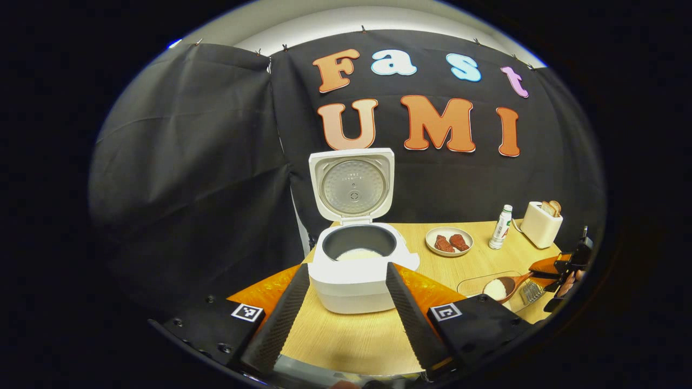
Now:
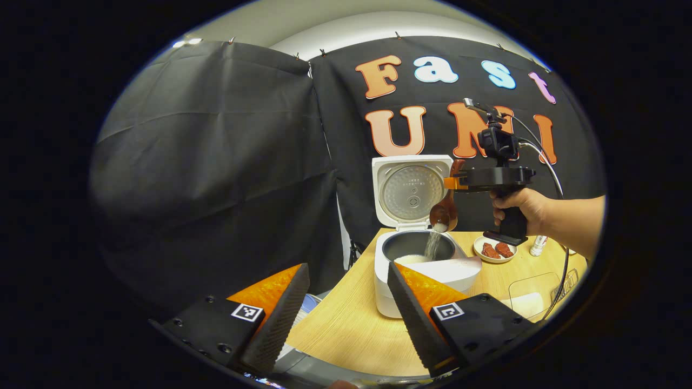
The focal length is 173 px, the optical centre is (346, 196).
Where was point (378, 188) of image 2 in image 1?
[317, 183]
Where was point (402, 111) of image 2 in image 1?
[354, 104]
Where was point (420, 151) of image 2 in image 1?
[371, 144]
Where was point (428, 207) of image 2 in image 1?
[370, 201]
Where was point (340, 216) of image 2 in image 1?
[295, 210]
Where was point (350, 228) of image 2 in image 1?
[306, 222]
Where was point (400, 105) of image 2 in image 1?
[353, 98]
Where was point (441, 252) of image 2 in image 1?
[384, 246]
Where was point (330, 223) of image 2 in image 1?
[285, 217]
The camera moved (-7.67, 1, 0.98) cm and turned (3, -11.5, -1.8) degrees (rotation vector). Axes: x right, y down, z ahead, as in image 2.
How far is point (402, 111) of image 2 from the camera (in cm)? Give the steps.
Same point in image 1: (354, 104)
Lens distortion: too large to triangulate
Estimated depth ≈ 74.9 cm
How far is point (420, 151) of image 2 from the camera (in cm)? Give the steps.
Same point in image 1: (371, 144)
Lens distortion: too large to triangulate
Estimated depth ≈ 77.1 cm
